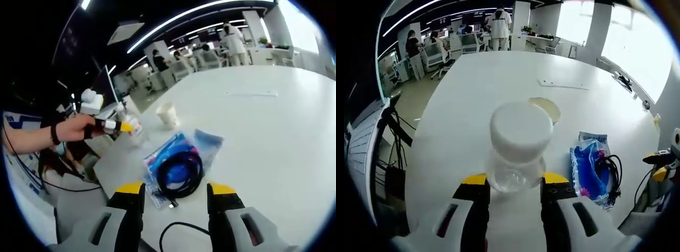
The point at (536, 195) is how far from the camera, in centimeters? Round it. approximately 17 centimeters
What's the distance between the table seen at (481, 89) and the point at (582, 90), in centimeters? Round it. approximately 45 centimeters
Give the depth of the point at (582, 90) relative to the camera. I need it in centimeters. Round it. approximately 44 centimeters
